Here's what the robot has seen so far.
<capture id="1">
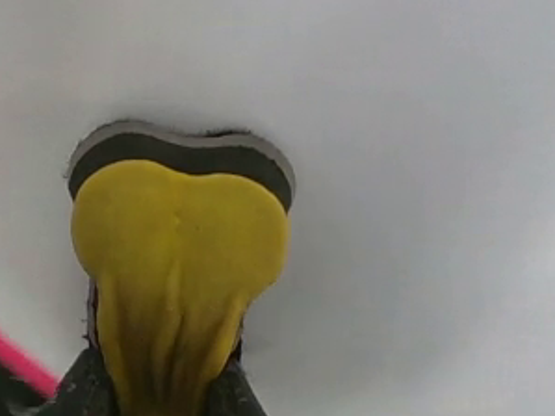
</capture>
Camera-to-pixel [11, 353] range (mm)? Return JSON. {"value_mm": 176}
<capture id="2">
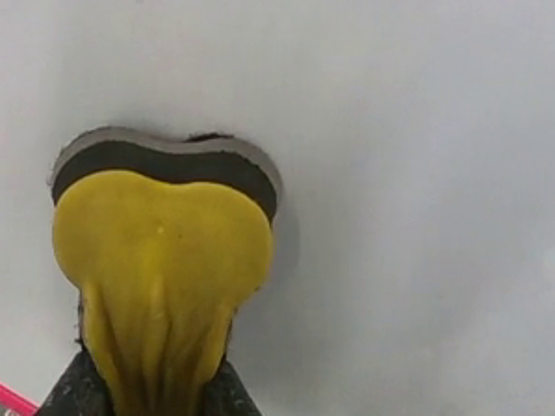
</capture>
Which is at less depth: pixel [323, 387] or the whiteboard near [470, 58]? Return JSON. {"value": "whiteboard near [470, 58]"}
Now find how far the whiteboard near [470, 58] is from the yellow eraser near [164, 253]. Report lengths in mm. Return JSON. {"value_mm": 54}
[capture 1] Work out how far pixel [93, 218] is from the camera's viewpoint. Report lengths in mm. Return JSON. {"value_mm": 109}
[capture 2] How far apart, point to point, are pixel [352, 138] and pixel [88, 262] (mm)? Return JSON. {"value_mm": 48}
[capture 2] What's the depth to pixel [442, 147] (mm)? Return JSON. {"value_mm": 122}
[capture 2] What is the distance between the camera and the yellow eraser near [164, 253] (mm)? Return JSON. {"value_mm": 112}
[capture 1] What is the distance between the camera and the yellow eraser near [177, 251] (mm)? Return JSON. {"value_mm": 114}
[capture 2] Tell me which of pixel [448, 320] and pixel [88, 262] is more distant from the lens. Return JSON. {"value": "pixel [448, 320]"}
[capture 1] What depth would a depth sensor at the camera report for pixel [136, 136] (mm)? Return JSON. {"value_mm": 118}
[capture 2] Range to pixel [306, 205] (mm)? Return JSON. {"value_mm": 131}
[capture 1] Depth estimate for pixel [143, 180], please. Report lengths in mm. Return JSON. {"value_mm": 110}
